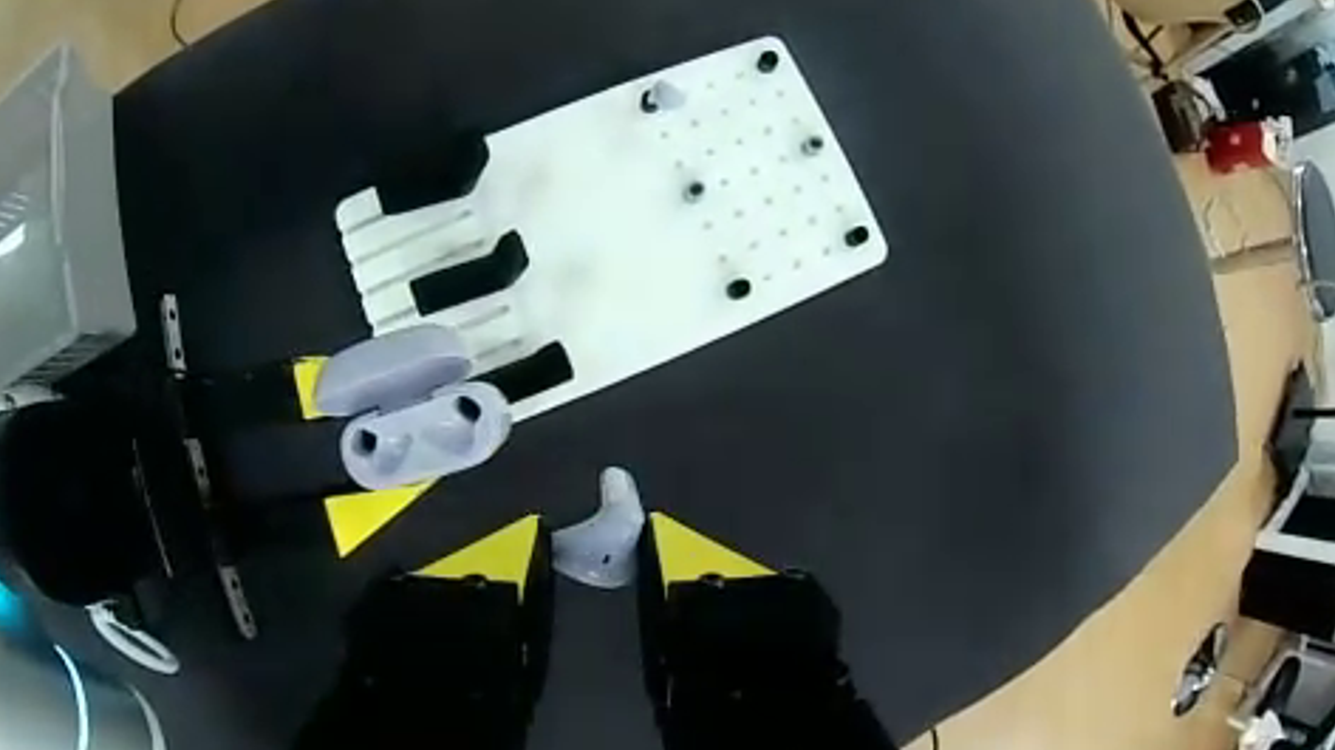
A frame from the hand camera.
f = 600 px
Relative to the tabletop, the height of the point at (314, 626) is 0 mm.
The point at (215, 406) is 152 mm above the tabletop.
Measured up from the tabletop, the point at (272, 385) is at 155 mm.
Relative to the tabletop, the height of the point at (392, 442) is 168 mm.
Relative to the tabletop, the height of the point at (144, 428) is 162 mm.
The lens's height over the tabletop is 331 mm.
